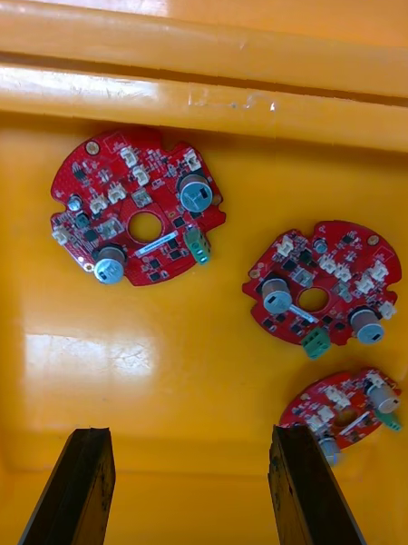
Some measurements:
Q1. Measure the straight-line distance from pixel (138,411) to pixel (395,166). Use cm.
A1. 23.6 cm

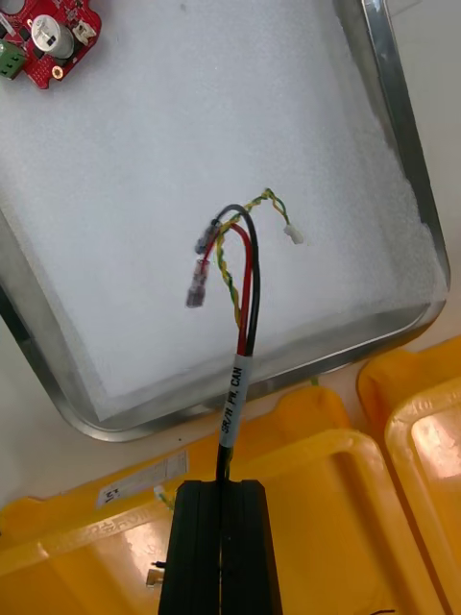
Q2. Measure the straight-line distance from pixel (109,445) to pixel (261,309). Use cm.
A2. 15.9 cm

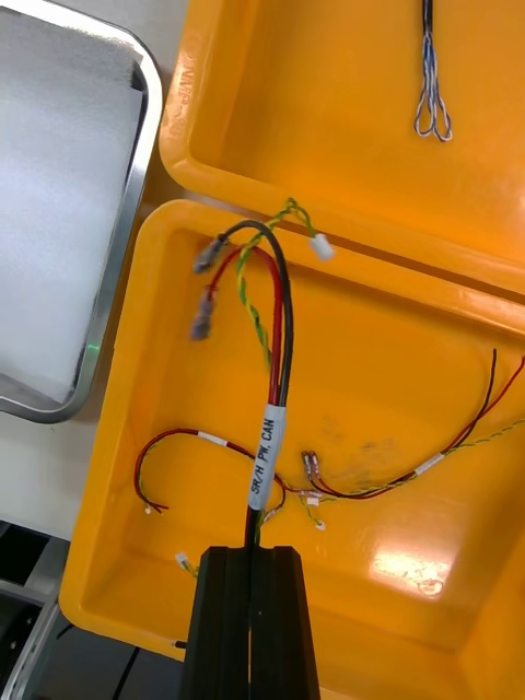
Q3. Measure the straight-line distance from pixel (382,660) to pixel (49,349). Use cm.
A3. 35.4 cm

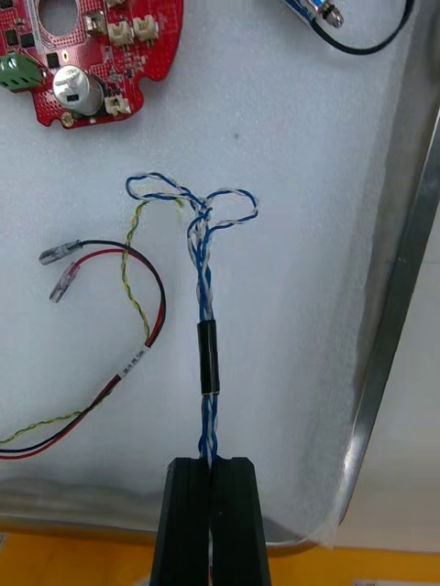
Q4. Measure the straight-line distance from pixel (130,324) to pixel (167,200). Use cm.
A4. 6.9 cm

